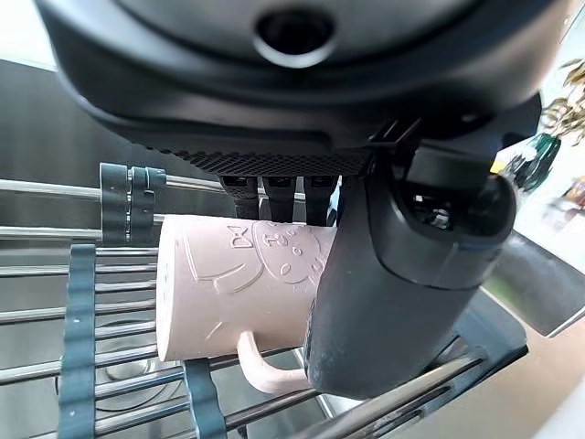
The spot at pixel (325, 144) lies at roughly 2.4 inches from the camera.
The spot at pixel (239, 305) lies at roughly 3.5 inches from the camera.
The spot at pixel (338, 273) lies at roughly 2.9 inches from the camera.
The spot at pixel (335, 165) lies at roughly 2.9 inches from the camera.
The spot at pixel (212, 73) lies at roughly 1.8 inches from the camera.
